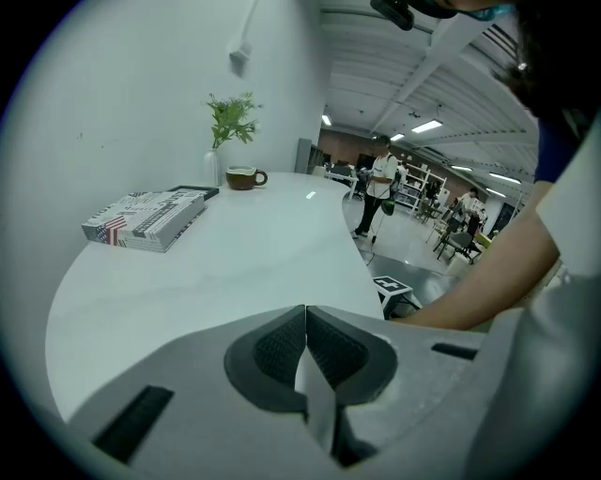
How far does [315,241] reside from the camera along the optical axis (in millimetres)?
255

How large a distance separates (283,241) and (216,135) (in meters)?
0.414

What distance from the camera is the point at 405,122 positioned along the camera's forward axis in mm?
2859

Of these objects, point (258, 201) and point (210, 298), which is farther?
point (258, 201)

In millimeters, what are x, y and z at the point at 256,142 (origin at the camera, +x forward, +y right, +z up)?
(692, -257, 541)

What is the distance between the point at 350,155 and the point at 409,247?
4025 mm

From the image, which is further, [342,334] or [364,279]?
[364,279]

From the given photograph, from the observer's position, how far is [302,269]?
19.2cm

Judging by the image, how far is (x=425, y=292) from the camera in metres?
1.260

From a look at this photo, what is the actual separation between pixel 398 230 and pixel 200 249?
3.697 metres

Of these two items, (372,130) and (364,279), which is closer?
(364,279)

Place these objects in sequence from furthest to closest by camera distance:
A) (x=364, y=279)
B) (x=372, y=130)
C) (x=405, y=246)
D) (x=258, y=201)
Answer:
(x=372, y=130) > (x=405, y=246) > (x=258, y=201) > (x=364, y=279)

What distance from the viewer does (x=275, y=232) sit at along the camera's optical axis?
0.259 m

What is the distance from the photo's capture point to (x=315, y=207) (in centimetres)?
40.0

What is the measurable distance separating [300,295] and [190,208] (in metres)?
0.251

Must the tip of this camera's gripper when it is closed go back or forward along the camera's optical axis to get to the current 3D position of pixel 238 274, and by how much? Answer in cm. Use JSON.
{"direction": "forward", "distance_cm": 5.5}

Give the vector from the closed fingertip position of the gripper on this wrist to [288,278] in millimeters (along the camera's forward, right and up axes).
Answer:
(64, -25, 1)

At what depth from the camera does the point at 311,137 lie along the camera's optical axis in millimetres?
1619

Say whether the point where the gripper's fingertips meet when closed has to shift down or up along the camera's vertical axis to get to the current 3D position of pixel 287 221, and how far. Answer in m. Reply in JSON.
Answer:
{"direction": "up", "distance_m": 0.088}

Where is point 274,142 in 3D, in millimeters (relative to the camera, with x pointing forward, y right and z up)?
(877, -194, 665)

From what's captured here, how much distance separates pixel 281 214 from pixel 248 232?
0.105 m

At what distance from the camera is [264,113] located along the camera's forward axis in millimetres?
646

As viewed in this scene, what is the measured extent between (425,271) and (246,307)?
92.02 inches

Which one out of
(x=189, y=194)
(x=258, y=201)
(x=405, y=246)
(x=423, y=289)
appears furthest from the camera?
(x=405, y=246)

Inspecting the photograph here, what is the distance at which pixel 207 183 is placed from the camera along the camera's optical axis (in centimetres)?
40.9

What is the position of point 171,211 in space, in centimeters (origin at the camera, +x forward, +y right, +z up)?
(18.8, -22.2, 4.5)

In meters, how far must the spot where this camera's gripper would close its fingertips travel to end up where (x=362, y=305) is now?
0.083
